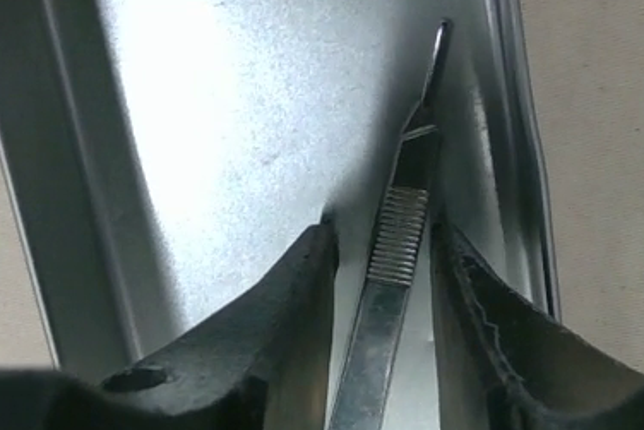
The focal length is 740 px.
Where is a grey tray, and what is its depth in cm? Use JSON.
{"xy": [208, 2], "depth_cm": 14.2}
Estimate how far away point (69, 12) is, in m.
0.14
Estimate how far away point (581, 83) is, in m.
0.14
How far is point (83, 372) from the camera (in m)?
0.15
